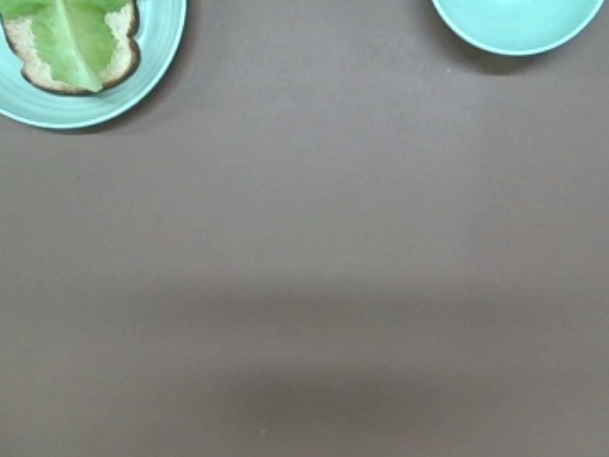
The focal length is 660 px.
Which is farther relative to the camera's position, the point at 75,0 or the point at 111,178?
the point at 111,178

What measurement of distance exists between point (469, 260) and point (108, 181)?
0.987 feet

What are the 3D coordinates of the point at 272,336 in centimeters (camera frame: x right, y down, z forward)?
(-2.7, 9.0, 55.0)

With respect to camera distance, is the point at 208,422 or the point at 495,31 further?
the point at 208,422

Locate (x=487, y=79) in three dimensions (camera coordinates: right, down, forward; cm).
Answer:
(14.4, -11.8, 52.0)

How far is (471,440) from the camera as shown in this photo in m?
0.547

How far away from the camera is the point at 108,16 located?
520 millimetres

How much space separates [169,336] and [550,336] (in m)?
0.317

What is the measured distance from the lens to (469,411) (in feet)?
1.788

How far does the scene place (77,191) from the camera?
21.67 inches

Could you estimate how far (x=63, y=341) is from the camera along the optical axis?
56.3 cm

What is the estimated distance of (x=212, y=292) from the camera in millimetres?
550

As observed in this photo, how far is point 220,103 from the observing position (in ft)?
1.758

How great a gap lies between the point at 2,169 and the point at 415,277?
13.69 inches

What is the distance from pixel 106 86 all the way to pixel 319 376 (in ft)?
0.944

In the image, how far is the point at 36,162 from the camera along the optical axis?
551mm

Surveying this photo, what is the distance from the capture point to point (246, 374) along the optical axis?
554mm

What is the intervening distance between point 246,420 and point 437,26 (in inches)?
14.10

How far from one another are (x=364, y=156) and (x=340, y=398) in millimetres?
203

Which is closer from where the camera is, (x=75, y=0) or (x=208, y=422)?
(x=75, y=0)

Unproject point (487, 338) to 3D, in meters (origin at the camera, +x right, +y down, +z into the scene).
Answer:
(0.151, 0.091, 0.538)
